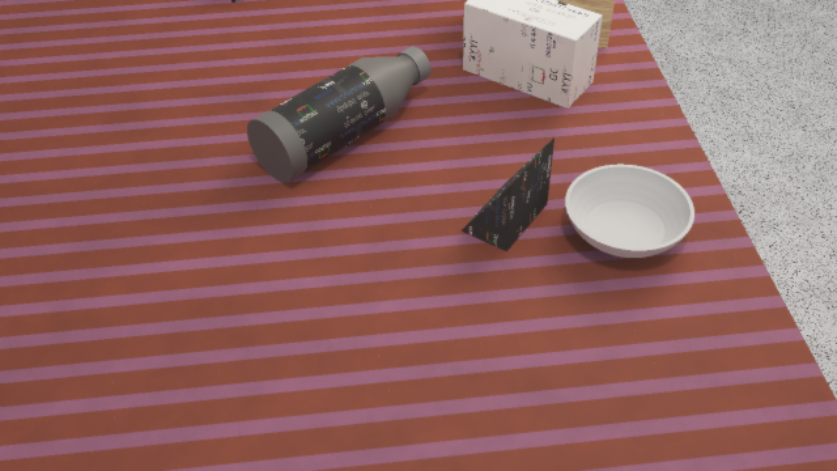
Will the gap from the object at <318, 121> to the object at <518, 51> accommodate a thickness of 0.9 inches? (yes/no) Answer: Yes.
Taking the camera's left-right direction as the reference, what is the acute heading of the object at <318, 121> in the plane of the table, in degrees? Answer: Around 46 degrees.
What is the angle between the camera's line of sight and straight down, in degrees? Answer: Around 45 degrees.
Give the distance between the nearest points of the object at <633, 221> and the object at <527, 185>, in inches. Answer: Around 0.6 inches.
